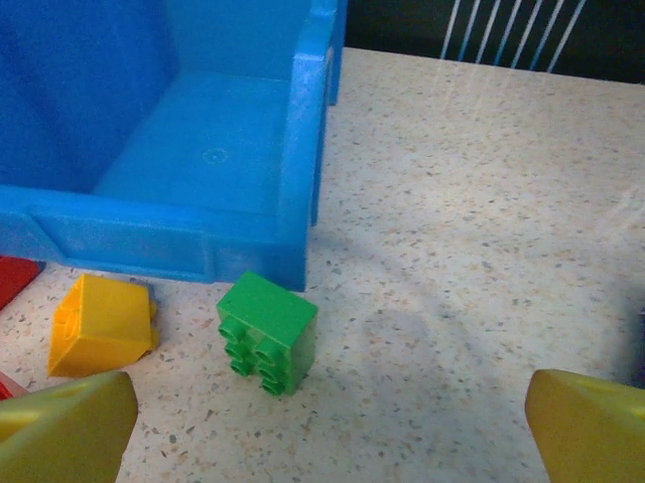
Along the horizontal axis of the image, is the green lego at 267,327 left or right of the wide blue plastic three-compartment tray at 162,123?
right
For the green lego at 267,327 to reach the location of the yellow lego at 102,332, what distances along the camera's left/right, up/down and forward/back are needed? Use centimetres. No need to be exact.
left: 7 cm, then down: 1 cm, then forward: 2 cm
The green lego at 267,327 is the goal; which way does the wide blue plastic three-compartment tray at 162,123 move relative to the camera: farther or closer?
closer
